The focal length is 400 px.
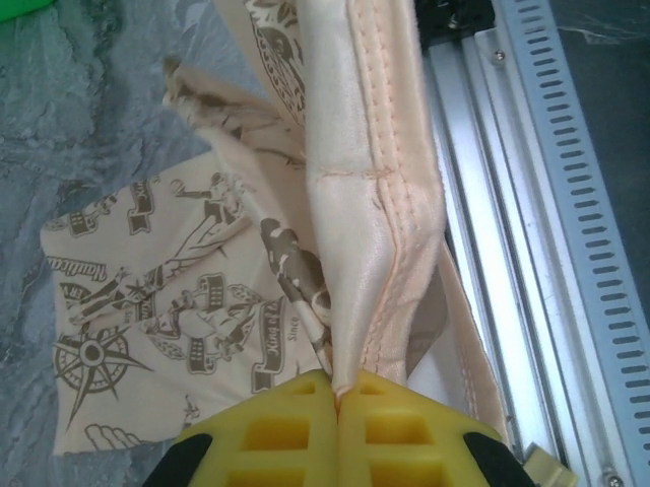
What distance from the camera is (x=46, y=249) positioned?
38.9 centimetres

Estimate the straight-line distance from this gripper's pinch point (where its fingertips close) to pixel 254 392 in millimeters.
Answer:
268

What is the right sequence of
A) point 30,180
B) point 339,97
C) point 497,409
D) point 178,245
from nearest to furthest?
point 339,97 → point 497,409 → point 178,245 → point 30,180

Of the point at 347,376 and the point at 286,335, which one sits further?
the point at 286,335

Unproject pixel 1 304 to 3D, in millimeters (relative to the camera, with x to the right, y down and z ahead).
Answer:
(-330, 61, 395)

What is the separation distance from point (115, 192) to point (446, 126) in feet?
1.052

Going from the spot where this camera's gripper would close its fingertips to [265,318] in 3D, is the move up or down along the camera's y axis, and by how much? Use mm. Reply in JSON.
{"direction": "down", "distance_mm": 29}

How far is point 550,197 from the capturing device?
32.6cm

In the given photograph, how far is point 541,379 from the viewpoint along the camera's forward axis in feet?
1.000

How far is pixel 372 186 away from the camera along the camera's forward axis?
80mm

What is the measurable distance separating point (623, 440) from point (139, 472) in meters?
0.390

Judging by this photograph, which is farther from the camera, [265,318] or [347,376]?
[265,318]

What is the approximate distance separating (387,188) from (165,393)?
0.345m

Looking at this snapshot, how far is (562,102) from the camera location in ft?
1.104

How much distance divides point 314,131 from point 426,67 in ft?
1.072

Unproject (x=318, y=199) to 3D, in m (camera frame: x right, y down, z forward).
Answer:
(-0.002, -0.009, 0.081)

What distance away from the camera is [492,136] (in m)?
0.342

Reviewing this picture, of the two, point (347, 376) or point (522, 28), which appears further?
point (522, 28)

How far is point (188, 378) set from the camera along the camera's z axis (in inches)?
13.75

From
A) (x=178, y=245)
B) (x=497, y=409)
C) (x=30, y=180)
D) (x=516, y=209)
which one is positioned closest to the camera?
(x=497, y=409)

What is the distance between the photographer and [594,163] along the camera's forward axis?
1.064 ft

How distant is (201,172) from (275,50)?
278 mm

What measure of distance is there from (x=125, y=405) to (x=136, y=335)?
6.3 centimetres

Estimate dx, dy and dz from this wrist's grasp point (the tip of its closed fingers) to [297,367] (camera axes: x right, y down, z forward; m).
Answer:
(-0.029, 0.069, 0.240)

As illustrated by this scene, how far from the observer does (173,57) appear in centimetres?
41.0

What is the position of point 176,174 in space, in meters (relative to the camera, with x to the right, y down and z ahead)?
(-0.148, -0.067, 0.381)

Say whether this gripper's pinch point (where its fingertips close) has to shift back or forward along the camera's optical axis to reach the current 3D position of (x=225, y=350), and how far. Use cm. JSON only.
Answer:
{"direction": "forward", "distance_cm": 25.3}
